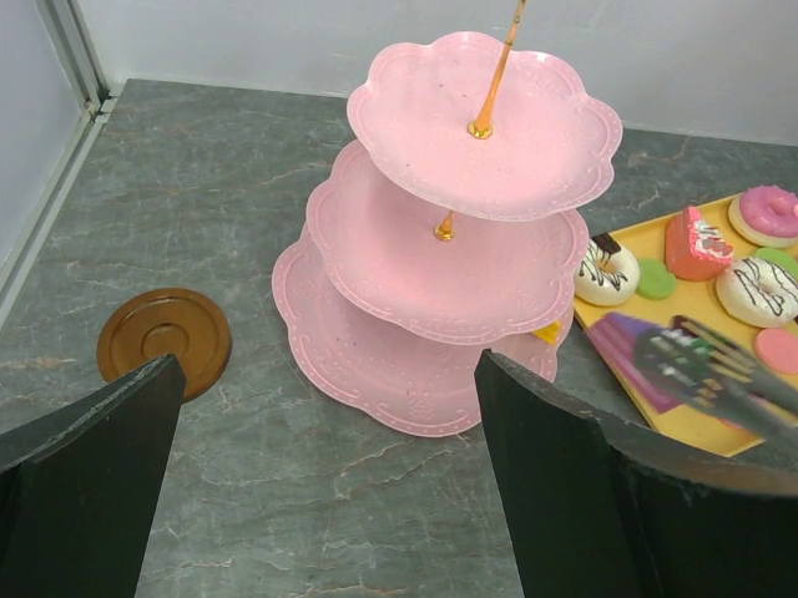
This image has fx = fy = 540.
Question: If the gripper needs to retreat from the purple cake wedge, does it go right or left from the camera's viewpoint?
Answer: left

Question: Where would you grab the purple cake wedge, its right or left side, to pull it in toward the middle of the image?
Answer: left

